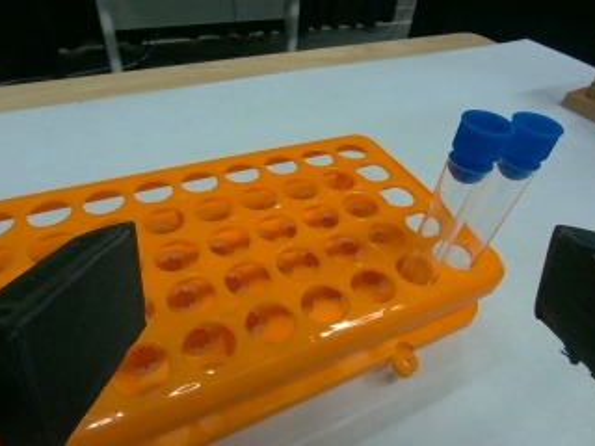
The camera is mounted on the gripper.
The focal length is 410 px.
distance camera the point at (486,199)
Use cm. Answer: ~15.3 centimeters.
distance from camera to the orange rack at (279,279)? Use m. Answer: ~0.161 meters.
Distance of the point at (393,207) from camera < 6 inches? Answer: No.
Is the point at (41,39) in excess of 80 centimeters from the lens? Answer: Yes.
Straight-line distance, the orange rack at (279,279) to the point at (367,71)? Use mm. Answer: ~353 millimeters.
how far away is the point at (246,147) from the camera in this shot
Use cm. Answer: ~31.6 centimeters.
